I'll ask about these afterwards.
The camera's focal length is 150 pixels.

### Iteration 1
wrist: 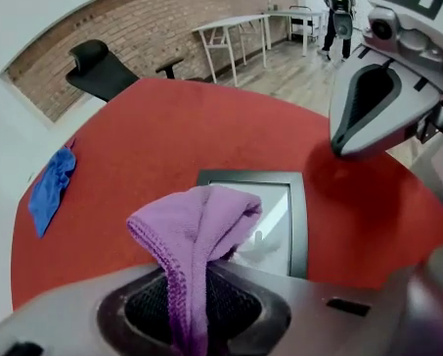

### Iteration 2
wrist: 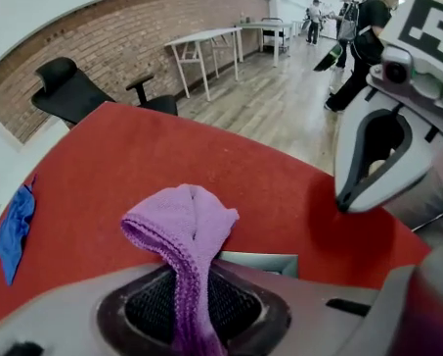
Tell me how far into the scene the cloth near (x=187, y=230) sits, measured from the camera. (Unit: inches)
3.8 inches.
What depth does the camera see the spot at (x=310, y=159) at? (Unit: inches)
46.7 inches.
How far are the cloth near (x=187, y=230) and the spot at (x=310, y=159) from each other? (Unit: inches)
52.9 inches.
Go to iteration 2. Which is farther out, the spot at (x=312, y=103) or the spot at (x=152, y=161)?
The spot at (x=312, y=103).
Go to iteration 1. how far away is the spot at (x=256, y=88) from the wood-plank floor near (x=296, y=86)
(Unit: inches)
20.1 inches.
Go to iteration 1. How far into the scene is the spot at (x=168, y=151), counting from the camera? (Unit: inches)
8.7 inches.
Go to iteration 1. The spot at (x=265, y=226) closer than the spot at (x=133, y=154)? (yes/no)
Yes.
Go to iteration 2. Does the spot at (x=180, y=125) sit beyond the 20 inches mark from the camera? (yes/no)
No.
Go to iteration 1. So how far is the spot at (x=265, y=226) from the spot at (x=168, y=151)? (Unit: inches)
6.9 inches.
